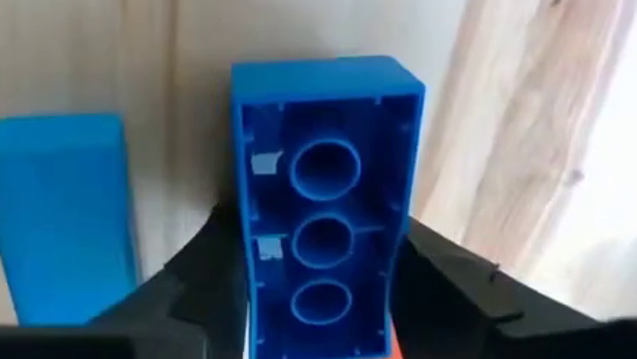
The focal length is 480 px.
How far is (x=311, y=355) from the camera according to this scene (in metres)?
0.104

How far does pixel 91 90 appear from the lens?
87 mm

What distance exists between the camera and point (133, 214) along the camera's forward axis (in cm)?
10.0

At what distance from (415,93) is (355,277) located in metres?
0.040

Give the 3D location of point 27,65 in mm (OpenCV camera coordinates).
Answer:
(-53, -21, 81)

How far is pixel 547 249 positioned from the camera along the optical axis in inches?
5.75

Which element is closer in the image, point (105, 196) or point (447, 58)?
point (105, 196)

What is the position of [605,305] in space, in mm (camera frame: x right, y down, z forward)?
(93, 41, 168)

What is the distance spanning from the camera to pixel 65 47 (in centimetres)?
8.2

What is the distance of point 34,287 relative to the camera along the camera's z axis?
8.9 centimetres

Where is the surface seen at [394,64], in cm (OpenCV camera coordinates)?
(1.4, -2.2, 9.0)

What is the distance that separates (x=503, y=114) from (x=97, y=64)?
9.2 cm

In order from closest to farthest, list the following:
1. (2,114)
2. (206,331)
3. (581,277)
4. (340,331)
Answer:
1. (206,331)
2. (2,114)
3. (340,331)
4. (581,277)

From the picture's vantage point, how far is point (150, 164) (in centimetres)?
9.7

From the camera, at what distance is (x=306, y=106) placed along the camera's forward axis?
3.24 inches

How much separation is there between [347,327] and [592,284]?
0.097 m

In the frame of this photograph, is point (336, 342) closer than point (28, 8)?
No

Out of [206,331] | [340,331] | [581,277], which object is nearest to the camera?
[206,331]

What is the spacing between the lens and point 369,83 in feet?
0.265

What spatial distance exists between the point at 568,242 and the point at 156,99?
12.3 centimetres

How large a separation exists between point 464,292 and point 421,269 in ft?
0.040

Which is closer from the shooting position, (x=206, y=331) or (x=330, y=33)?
(x=206, y=331)
